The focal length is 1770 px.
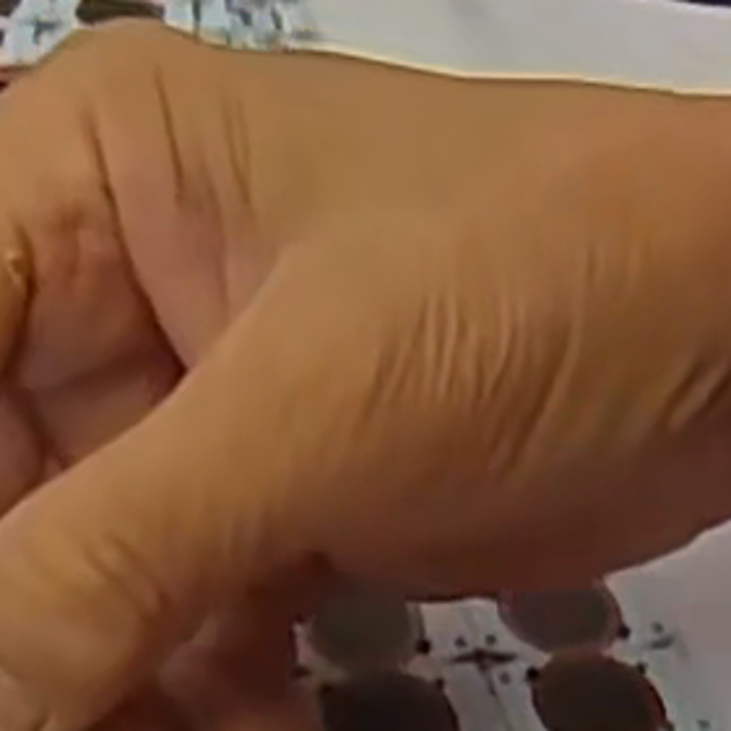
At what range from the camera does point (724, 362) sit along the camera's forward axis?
19.7cm

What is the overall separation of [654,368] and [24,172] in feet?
0.236

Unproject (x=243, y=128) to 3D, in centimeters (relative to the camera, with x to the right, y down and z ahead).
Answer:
(-1.4, -2.6, 19.5)

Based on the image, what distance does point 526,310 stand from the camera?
0.596 feet

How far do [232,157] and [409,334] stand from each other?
3.1 cm

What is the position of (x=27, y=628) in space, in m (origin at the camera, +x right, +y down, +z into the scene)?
(-0.035, 0.027, 0.180)

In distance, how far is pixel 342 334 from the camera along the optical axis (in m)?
0.177

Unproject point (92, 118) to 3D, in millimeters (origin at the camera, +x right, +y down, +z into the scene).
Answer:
(-30, -28, 196)

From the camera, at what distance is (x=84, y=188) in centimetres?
19.5

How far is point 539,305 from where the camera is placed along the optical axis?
0.182 metres

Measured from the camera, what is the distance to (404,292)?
0.179m

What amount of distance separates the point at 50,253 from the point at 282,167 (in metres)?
0.028

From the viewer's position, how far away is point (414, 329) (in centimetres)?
17.8

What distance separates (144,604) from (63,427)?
0.138ft

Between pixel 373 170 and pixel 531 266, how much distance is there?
20 mm

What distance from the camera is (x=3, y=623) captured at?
0.182m

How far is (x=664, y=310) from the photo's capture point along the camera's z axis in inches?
7.51
